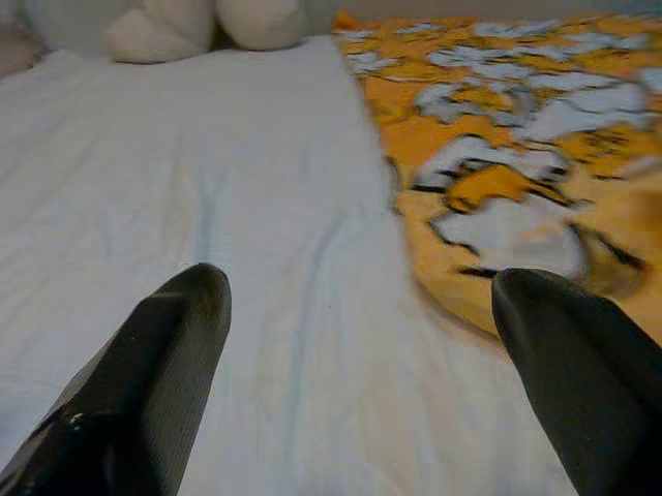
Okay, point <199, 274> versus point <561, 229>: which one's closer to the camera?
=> point <199, 274>
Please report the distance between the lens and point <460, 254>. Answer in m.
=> 0.29 m
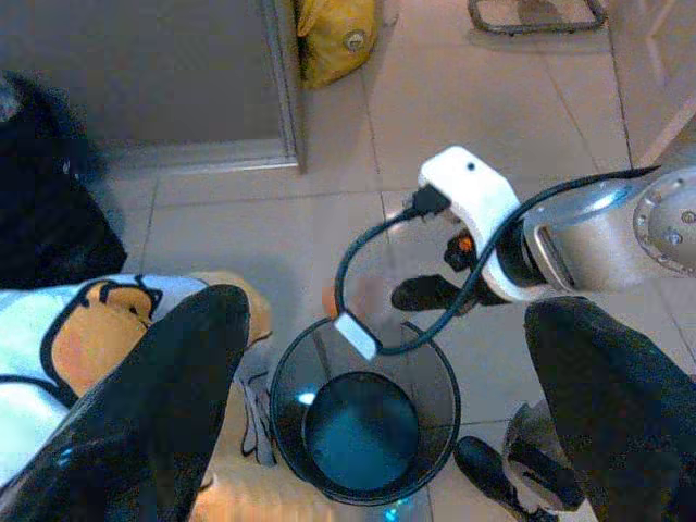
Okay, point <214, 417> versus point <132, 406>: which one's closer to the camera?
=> point <132, 406>
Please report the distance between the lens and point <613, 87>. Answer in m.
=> 1.04 m
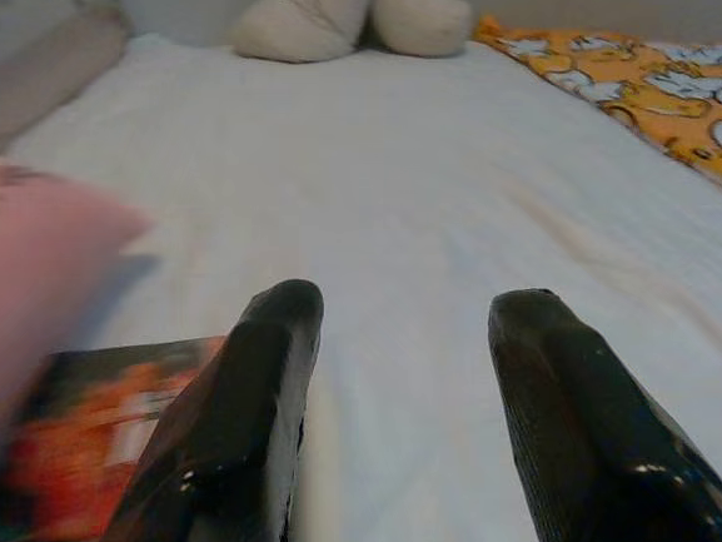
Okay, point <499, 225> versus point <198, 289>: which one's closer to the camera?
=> point <198, 289>
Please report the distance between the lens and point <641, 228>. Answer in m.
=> 0.49 m
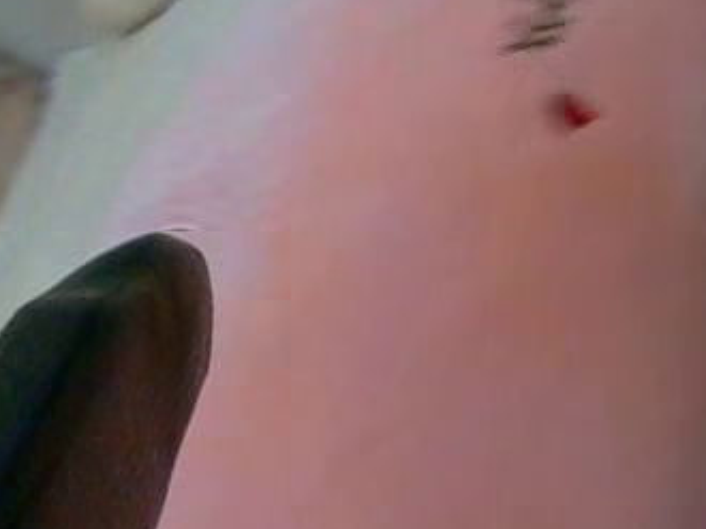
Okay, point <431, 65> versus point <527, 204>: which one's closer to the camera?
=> point <527, 204>
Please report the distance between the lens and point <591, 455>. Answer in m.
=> 0.16 m
